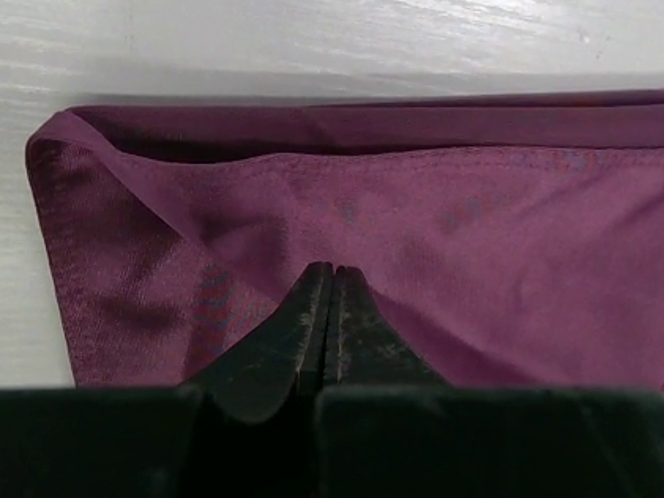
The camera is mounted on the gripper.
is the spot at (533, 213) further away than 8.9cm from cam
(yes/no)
Yes.
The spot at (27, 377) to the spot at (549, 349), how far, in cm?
17.5cm.
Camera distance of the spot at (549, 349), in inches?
9.0in.
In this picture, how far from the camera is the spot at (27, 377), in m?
0.184m.
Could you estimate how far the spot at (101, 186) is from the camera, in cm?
15.6cm.
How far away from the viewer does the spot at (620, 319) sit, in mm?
231mm.
